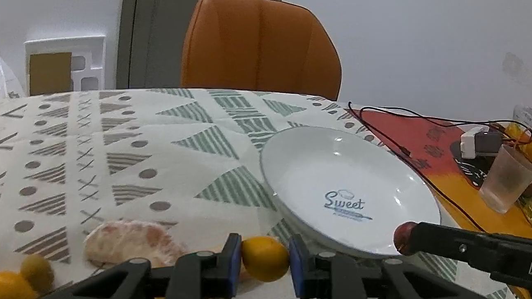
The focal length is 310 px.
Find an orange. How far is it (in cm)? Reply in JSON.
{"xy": [265, 258], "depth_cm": 13.2}
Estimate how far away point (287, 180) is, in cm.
32.0
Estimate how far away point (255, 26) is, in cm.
73.5
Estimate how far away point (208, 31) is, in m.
0.628
